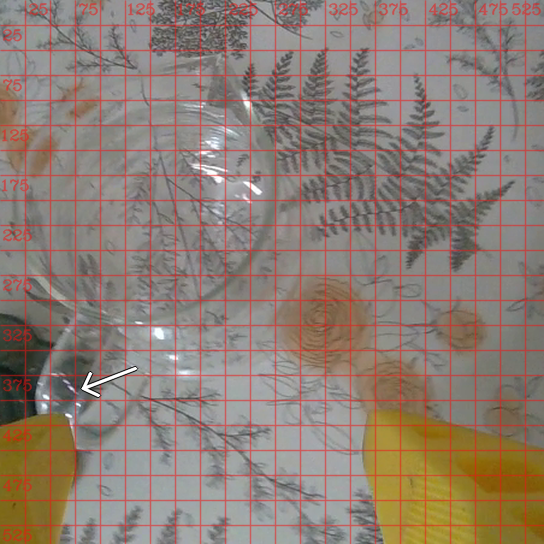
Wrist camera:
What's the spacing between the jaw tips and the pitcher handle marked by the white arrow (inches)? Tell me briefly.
Around 5.5in to the pitcher handle marked by the white arrow.
